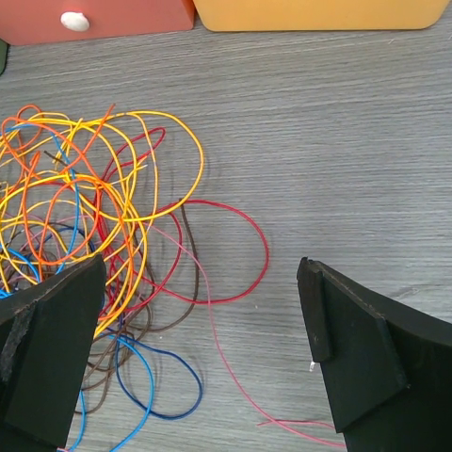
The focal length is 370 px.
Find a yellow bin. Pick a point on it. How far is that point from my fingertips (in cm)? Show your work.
Where the fingertips would meet: pixel (201, 270), depth ≈ 14.9 cm
Yellow bin: pixel (220, 14), depth ≈ 27.7 cm
Forward = object depth - fingertip depth = 27.7 - 14.9 = 12.8 cm
Right of the fingertips ≈ 1.2 cm
Down from the fingertips ≈ -17.8 cm
Total distance = sqrt(forward^2 + right^2 + down^2) = sqrt(12.8^2 + 1.2^2 + (-17.8)^2) = 22.0 cm
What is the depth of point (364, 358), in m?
0.093
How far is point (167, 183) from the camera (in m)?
0.293
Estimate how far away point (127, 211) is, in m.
0.276
